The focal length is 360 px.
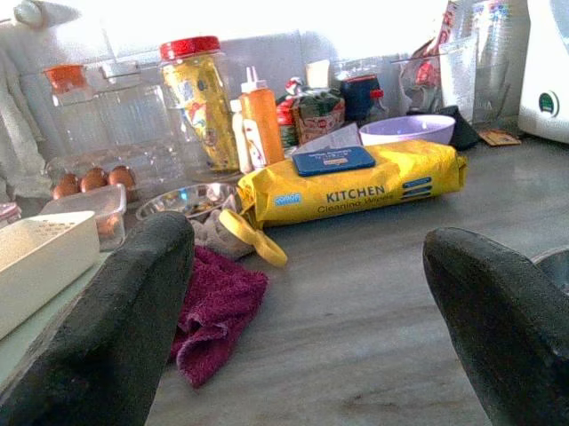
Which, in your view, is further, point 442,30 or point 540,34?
point 442,30

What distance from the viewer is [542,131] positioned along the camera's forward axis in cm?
54.9

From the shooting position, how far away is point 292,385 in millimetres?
215

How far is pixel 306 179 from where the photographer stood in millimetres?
392

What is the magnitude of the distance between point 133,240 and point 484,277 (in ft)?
0.239

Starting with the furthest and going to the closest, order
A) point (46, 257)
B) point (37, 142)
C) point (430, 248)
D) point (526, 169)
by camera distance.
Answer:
point (37, 142) → point (526, 169) → point (46, 257) → point (430, 248)

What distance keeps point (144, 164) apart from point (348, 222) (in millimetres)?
419

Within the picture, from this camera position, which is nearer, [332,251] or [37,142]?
[332,251]

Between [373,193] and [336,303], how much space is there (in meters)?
0.141

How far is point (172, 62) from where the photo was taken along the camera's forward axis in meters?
0.610

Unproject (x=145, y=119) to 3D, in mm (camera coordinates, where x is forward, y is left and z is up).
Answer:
(675, 266, 175)

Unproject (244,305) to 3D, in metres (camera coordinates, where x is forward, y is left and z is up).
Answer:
(0.259, 0.031, -0.066)

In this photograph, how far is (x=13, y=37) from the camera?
2.259 feet

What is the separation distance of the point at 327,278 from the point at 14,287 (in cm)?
24.7

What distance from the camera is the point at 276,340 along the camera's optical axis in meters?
0.252

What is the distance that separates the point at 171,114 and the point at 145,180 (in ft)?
0.423

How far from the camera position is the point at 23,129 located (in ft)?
2.304

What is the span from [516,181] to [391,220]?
0.584 feet

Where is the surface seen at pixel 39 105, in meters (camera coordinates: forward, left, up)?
(0.707, 0.488, 0.212)

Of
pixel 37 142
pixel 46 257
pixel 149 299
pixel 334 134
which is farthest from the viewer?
pixel 37 142

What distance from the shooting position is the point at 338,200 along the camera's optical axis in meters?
0.374

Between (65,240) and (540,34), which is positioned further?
(540,34)

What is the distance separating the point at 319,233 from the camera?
0.388 m
